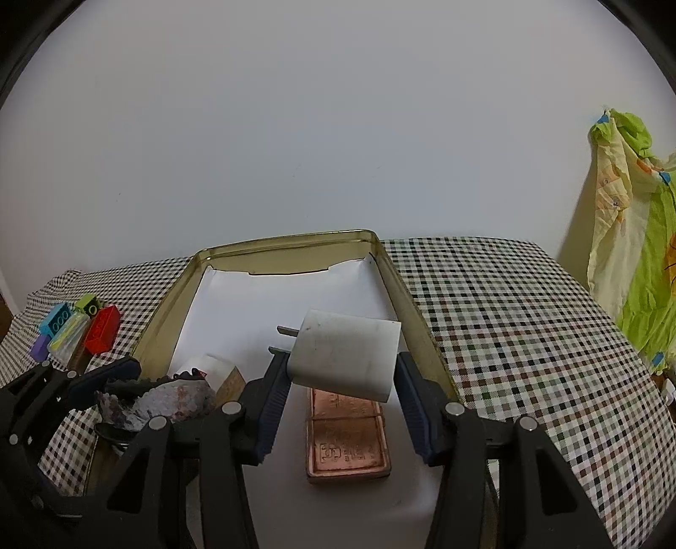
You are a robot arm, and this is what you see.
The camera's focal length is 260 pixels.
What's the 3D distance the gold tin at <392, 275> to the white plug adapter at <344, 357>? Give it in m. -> About 0.119 m.
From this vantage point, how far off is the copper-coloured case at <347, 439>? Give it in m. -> About 0.121 m.
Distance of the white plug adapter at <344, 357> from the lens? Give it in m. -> About 0.108 m.
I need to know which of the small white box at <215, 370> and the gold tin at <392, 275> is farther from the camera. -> The gold tin.
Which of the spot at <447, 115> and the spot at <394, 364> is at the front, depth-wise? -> The spot at <394, 364>.
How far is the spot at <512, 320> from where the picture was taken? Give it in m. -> About 0.217 m.
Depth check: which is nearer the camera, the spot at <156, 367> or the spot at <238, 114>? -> The spot at <156, 367>.
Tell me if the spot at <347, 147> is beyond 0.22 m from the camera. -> Yep.
